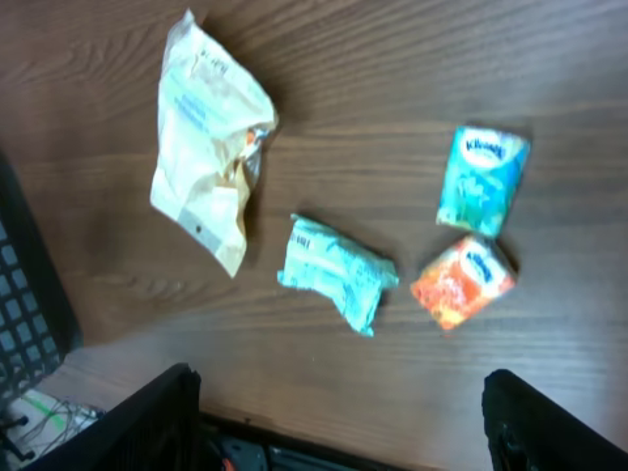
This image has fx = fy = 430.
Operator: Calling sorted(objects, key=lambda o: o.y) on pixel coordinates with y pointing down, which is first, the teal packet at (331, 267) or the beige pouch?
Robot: the beige pouch
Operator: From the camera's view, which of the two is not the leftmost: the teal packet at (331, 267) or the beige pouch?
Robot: the teal packet
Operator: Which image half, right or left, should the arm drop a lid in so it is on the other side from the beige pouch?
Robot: right
